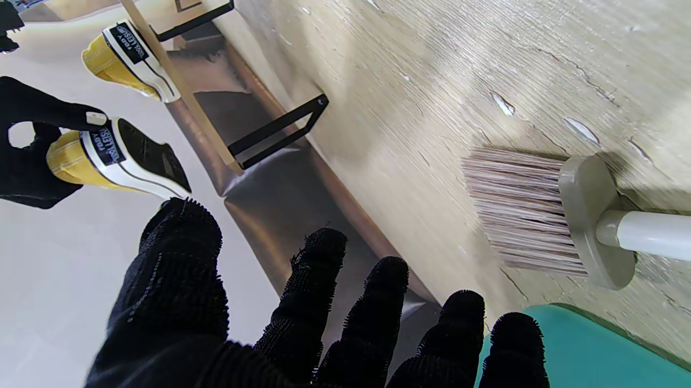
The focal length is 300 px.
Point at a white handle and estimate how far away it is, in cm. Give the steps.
Location: (648, 232)
Opposite edges: (652, 254), (656, 213)
Size in pixels = √((656 − 652)² + (254 − 213)²) = 41 px
Actual size ≈ 1.7 cm
Distance = focal length × actual size ÷ size in pixels = 300 × 1.7 ÷ 41 = 12.4 cm
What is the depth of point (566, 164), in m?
0.138
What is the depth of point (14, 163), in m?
0.241
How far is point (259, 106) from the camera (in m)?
0.687
